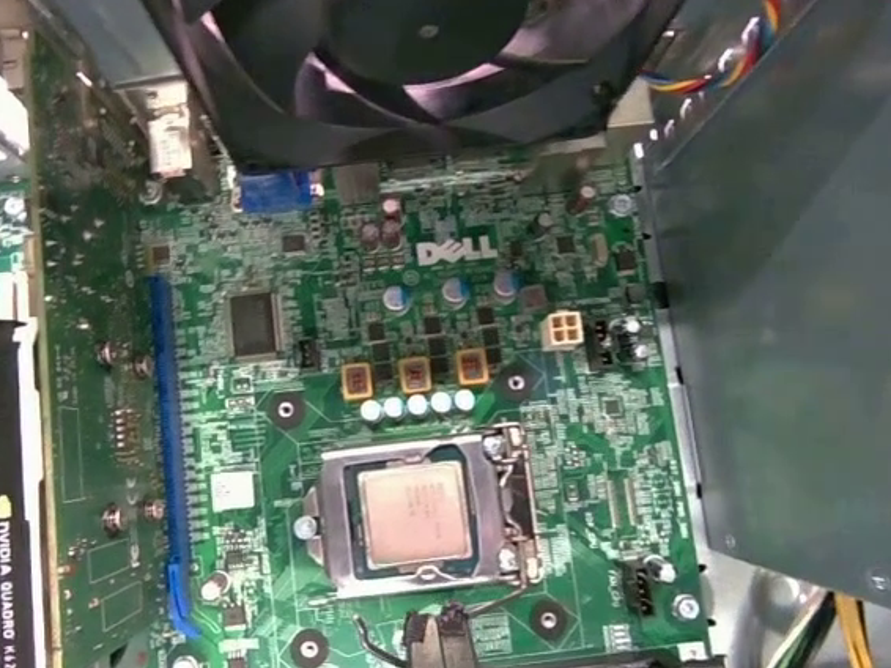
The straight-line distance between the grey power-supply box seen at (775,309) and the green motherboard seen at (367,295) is 11.8cm.
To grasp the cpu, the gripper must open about 3.3cm.
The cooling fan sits 12.1cm from the camera.
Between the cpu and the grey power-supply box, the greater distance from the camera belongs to the cpu.
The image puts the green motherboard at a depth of 20.8cm.
